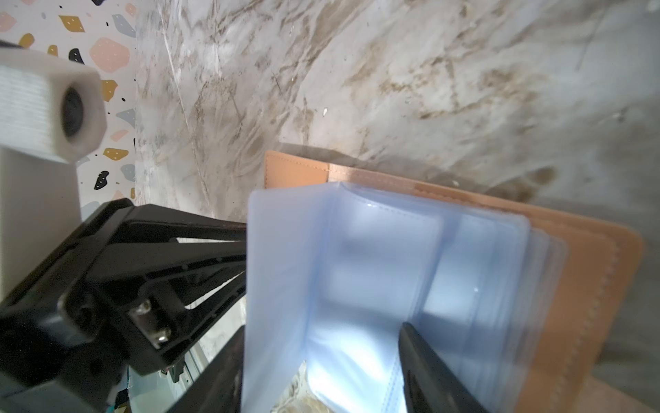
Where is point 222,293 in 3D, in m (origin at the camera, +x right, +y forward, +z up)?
(-0.058, 0.130, -0.046)

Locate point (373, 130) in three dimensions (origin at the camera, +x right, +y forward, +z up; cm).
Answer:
(2.3, 10.9, 3.3)

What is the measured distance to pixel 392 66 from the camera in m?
0.10

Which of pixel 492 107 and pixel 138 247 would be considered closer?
pixel 492 107

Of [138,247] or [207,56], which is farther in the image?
[207,56]

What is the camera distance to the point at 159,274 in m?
0.10

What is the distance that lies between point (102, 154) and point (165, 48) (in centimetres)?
33.1

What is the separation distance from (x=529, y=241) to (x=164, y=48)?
1.392ft

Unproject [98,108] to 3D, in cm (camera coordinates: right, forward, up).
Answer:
(-9.3, 9.5, 3.7)

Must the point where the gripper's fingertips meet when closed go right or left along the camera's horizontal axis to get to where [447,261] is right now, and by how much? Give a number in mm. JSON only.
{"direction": "right", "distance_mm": 45}

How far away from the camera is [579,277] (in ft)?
0.21

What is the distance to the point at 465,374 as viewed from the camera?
83 mm

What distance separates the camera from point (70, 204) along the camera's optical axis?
0.11 metres

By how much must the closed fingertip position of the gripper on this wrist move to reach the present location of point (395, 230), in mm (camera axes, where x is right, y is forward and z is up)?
(29, 1, 41)

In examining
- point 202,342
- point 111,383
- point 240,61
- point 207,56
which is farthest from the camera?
point 202,342

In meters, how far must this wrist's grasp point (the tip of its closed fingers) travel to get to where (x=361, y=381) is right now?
0.04

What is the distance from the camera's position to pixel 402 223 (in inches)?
3.72

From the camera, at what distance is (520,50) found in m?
0.07

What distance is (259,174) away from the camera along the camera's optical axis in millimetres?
174

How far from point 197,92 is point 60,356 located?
0.766ft

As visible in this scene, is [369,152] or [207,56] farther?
[207,56]

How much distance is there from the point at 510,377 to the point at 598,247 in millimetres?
46

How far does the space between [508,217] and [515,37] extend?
2.11 inches

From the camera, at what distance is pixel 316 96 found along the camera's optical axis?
0.13 m

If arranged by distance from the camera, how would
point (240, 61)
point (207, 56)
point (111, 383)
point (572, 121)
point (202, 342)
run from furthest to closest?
point (202, 342), point (207, 56), point (240, 61), point (111, 383), point (572, 121)

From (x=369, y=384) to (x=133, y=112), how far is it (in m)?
0.65

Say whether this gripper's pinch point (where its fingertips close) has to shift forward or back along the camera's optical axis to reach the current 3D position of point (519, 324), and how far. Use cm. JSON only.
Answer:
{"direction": "back", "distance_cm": 2.1}
